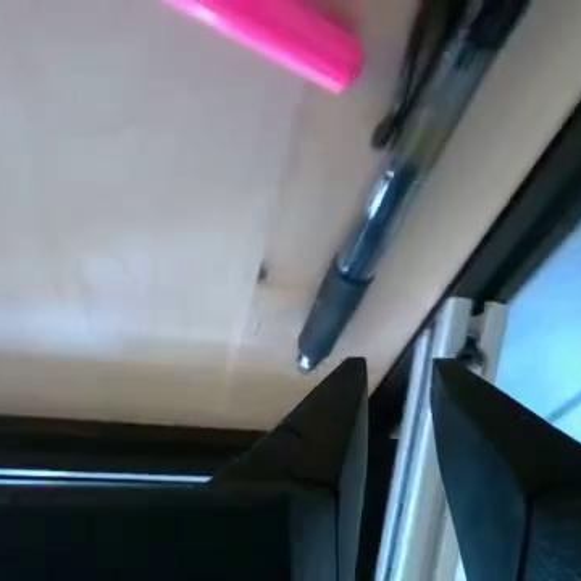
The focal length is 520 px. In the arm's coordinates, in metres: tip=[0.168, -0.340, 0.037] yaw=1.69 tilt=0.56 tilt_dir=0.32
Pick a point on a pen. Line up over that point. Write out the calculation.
Pen: at (355, 265)
Spot straight below the gripper: (383, 270)
Gap right in the picture ~ -0.007 m
Gap up in the picture ~ 0.003 m
Picture right, in the arm's axes = (cos(yaw), sin(yaw)) = (cos(1.69), sin(1.69)) = (-0.119, 0.993)
Picture up, in the arm's axes = (-sin(yaw), cos(yaw)) = (-0.993, -0.119)
Move = gap right * picture right + gap up * picture up = -0.007 * (-0.119, 0.993) + 0.003 * (-0.993, -0.119) = (-0.002, -0.007) m
Target = tip + move = (0.168, -0.340) + (-0.002, -0.007) = (0.166, -0.347) m
Length of the move = sqrt((-0.002)**2 + (-0.007)**2) = 0.007 m
Lined up to begin with (within 0.02 m)? 0.007 < 0.02, so yes
